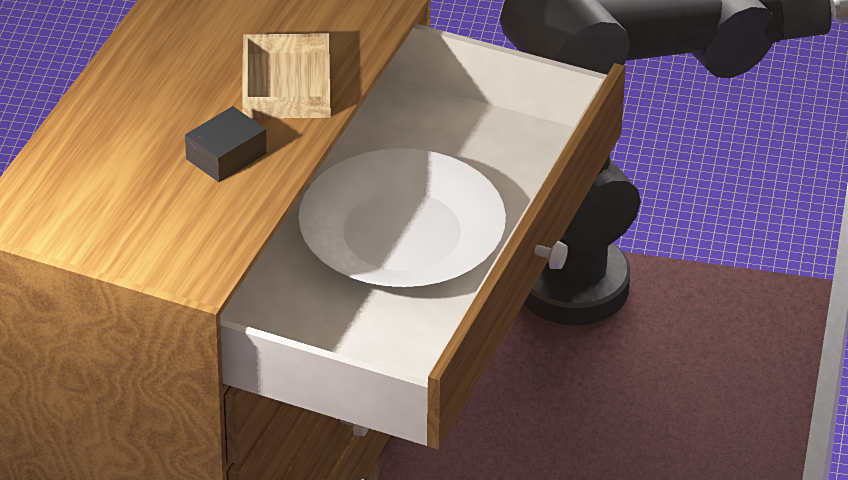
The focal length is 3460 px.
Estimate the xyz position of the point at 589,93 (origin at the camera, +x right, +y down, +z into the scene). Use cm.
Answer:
(16.7, -14.8, 350.4)

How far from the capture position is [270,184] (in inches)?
130.67

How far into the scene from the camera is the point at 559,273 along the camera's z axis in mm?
3927

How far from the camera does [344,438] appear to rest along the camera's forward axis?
363.4 centimetres

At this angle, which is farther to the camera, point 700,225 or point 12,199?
point 700,225

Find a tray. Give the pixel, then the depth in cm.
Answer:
(286, 76), 343.5 cm

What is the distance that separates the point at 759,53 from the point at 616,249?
0.914 feet

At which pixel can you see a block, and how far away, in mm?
[225,144], 3314 mm

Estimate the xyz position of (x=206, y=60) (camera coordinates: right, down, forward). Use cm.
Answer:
(-21.7, -17.9, 345.7)

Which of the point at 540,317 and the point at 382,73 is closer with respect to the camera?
the point at 382,73

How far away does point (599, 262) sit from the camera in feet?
12.872

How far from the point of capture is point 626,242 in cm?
526.0

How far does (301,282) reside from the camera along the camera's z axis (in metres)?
3.365

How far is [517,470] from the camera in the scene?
3.772 metres

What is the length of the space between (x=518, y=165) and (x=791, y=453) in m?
0.529

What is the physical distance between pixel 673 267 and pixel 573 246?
8.03 inches

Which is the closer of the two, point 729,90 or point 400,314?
point 400,314

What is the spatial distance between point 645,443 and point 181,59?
72.0cm

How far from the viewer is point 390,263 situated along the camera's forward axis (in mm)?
3381
